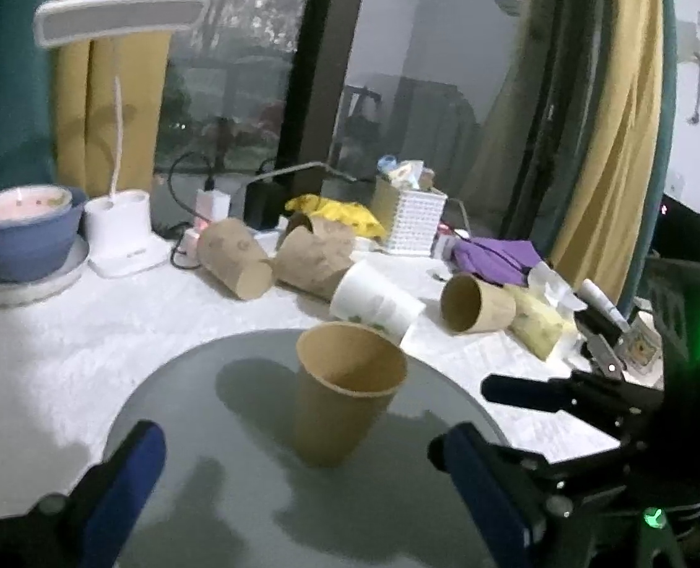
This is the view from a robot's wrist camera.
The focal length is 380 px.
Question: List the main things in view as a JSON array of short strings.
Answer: ["brown paper cups", "white cup lying on its side", "round grey surface", "white table covering", "white desk lamp", "blue pot", "white woven basket", "purple cloth", "yellow crumpled item", "curtains", "window", "black robotic parts"]

Question: Estimate depth: the brown paper cup at pixel column 341, row 395.
Answer: Estimated at 7.7 inches.

Question: Which of these two is further from the camera: the point at column 512, row 309, the point at column 300, row 106?
Answer: Looks like the point at column 300, row 106.

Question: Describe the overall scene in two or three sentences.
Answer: A table with a white covering stands by a dark-framed window with yellow and teal curtains. A round grey surface in front holds one upright cup, while more cups lie on their sides behind it among assorted household items. Dark gripper fingers reach in from the lower edges of the view.

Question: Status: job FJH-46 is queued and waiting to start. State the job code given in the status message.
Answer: FJH-46

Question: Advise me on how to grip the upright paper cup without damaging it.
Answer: Close the fingers gently around its sides, using only light force so the thin paper wall doesn't crush.

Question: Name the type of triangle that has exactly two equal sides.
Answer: An isosceles triangle

